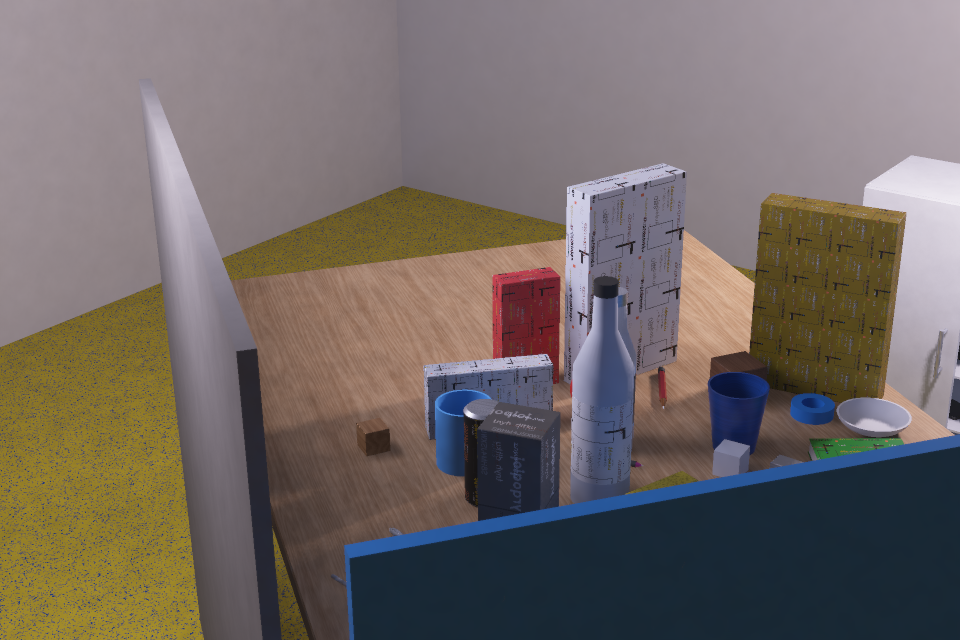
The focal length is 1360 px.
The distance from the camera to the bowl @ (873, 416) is 6.4 feet.
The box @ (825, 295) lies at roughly 6.3 feet from the camera.
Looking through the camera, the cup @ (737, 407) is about 5.9 feet away.
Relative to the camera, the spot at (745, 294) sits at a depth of 7.7 feet.
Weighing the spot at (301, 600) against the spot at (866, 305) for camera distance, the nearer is the spot at (301, 600).
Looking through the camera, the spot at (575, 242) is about 6.4 feet away.
